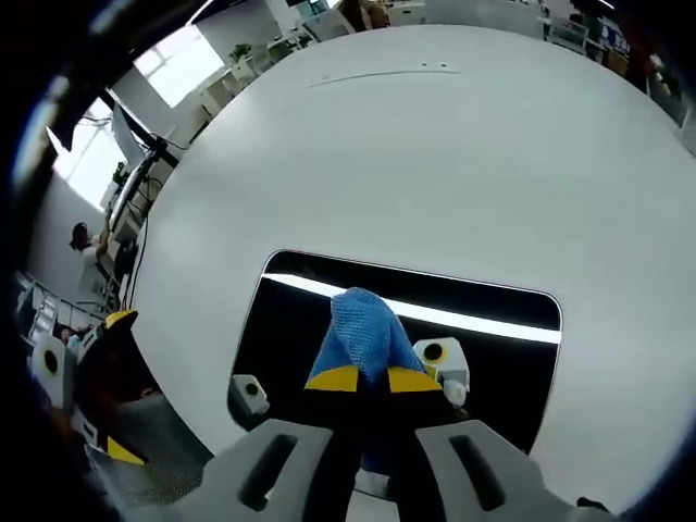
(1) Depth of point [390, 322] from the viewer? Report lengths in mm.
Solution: Point [390, 322] sits about 109 mm away.
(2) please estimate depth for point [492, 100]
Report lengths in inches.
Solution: Point [492, 100] sits about 8.4 in away.
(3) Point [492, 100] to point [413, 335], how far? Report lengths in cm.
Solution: Looks like 31.4 cm.
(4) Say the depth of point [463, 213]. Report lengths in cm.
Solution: Estimated at 16.2 cm.
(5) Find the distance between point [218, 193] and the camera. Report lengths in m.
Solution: Close to 0.290 m.
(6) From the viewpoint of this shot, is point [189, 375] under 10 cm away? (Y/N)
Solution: N
